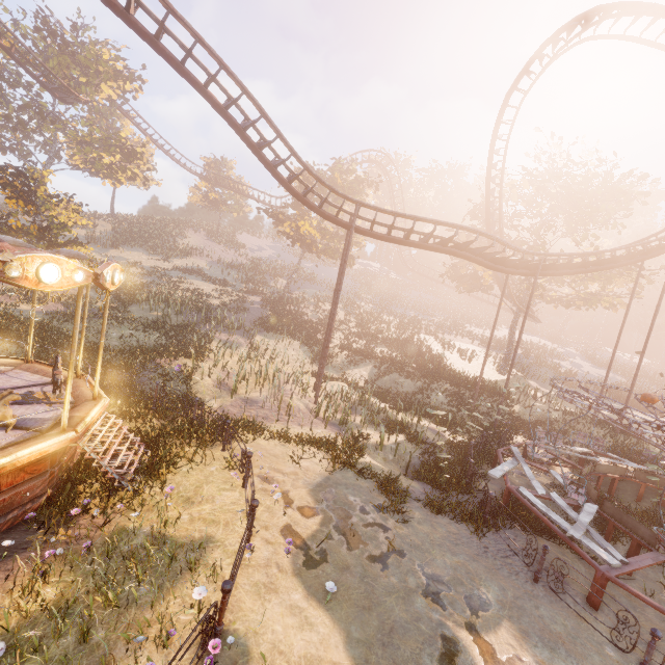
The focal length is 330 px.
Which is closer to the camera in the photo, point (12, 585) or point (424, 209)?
point (12, 585)

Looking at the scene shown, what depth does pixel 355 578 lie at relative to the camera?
22.5ft

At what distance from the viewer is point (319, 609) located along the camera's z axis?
6004 mm

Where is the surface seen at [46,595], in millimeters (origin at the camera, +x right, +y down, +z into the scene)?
(-4648, 4277, 5398)

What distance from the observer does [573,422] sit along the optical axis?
2091cm

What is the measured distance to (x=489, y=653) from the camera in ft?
19.3

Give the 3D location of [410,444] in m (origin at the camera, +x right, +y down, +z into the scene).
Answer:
(3.38, 4.81, 14.31)

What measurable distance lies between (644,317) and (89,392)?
256 ft

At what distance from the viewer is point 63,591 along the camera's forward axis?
559 centimetres

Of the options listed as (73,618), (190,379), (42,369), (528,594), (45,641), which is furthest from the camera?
(190,379)

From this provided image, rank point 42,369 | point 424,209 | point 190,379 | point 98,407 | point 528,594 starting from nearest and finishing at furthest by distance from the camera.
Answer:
point 528,594 < point 98,407 < point 42,369 < point 190,379 < point 424,209

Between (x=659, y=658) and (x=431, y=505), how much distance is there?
4.93 m

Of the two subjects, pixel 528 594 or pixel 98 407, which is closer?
pixel 528 594

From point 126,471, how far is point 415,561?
729 centimetres

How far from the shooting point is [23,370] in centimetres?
1033

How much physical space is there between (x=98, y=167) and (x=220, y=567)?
126 ft

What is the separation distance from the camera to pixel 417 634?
5938 mm

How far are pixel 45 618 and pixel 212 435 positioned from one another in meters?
6.09

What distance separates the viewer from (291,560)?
6934 millimetres

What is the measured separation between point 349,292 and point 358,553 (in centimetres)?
4319

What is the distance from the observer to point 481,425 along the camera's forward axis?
59.3 feet

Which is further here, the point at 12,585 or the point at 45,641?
the point at 12,585

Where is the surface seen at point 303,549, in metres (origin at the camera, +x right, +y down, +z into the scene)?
(-0.63, 4.77, 7.33)
